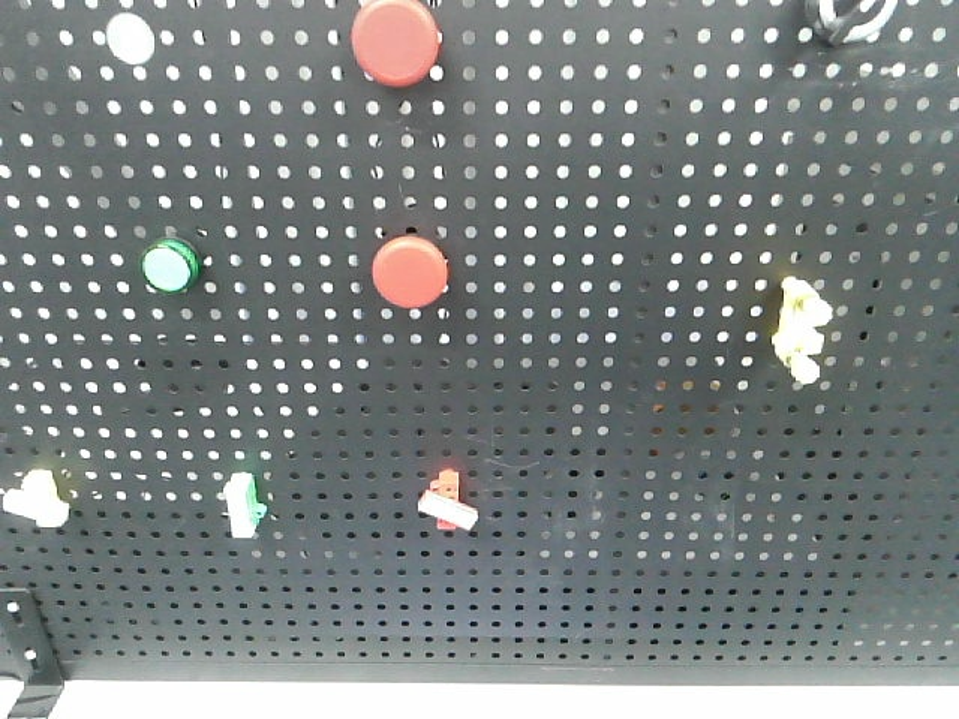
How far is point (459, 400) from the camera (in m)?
0.437
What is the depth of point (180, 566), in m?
0.497
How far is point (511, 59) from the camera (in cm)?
35.3
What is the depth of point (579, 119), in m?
0.364
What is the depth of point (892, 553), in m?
0.483
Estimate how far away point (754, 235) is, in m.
0.393
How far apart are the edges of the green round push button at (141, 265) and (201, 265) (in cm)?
3.2
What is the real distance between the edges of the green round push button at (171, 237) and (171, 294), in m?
0.030
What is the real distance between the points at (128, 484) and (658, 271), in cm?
35.0
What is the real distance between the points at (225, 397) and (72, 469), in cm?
11.5
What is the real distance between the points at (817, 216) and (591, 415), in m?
0.164
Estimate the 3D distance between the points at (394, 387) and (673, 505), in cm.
19.3
